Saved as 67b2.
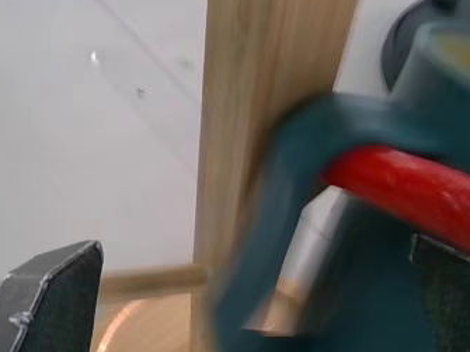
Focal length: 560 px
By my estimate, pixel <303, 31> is 10.8cm from the camera.
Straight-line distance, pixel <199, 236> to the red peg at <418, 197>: 10.0cm.
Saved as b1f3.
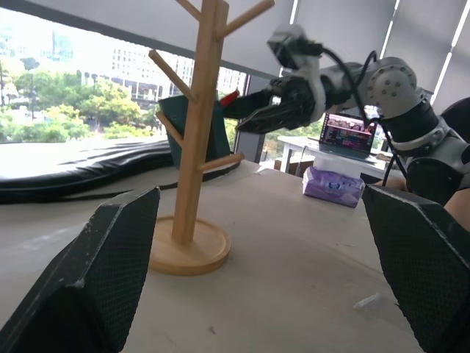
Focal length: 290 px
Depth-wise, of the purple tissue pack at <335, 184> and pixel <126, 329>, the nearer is pixel <126, 329>.
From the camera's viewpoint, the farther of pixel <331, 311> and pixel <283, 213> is pixel <283, 213>.
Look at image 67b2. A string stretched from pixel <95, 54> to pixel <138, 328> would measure 22.4cm.
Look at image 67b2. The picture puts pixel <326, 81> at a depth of 11.7cm.
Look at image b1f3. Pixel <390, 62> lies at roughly 36.8cm from the camera.
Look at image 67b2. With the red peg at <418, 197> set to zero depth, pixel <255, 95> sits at 3.0cm.
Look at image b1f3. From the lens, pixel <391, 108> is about 38.2cm away.
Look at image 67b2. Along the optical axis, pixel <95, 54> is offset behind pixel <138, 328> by 14.6cm.
